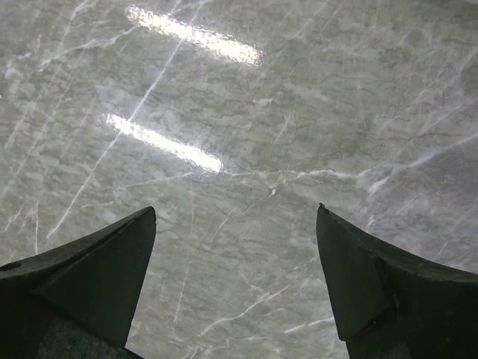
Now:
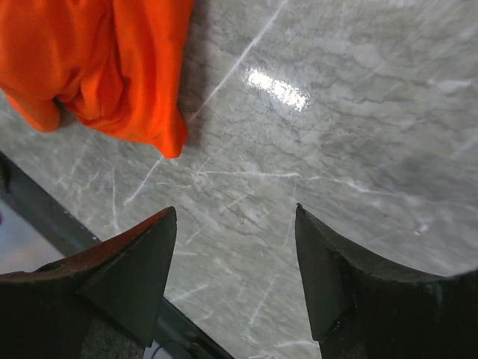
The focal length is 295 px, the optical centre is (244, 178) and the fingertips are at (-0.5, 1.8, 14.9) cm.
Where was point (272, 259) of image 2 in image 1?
[184, 248]
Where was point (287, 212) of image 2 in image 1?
[188, 204]
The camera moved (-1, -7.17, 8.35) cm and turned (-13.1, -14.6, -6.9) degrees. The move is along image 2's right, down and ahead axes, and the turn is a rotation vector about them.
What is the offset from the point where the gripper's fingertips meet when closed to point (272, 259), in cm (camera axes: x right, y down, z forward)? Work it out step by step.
Match in image 1: (184, 248)
Lens distortion: small
With the camera's turn undone = (184, 248) rotated by (13.1, 14.6, 6.9) degrees = (257, 176)
Parallax in y = 176 - 259 = -83 px
Pixels from centre = 176 - 178 = -2 px
Depth = (focal length * move down - pixels from centre * move ahead) / parallax = (295 * (-7.17) - (-2) * 8.35) / (-83) = (-2115.15 - (-16.7)) / (-83) = -2098.45 / (-83) = 25.3 cm
Right of the camera = (x - centre x) * depth / focal length = (272 - 244) * 25.3 / 295 = 2.4 cm
Down from the camera = (y - centre y) * depth / focal length = (259 - 178) * 25.3 / 295 = 6.9 cm
From the fingertips = (right, down, depth) - fingertips = (2.4, 6.9, 25.3) - (-0.5, 1.8, 14.9) = (2.9, 5.1, 10.4) cm
Would closing now pinch that exact spot? no
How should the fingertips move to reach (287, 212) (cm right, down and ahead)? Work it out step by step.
Match in image 1: (188, 204)
Lens distortion: small
With the camera's turn undone = (188, 204) rotated by (13.1, 14.6, 6.9) degrees = (265, 134)
Parallax in y = 134 - 212 = -78 px
Pixels from centre = 134 - 178 = -44 px
Depth = (focal length * move down - pixels from centre * move ahead) / parallax = (295 * (-7.17) - (-44) * 8.35) / (-78) = (-2115.15 - (-367.4)) / (-78) = -1747.75 / (-78) = 22.4 cm
Right of the camera = (x - centre x) * depth / focal length = (287 - 244) * 22.4 / 295 = 3.3 cm
Down from the camera = (y - centre y) * depth / focal length = (212 - 178) * 22.4 / 295 = 2.6 cm
From the fingertips = (right, down, depth) - fingertips = (3.3, 2.6, 22.4) - (-0.5, 1.8, 14.9) = (3.8, 0.8, 7.5) cm
Would closing now pinch that exact spot? no
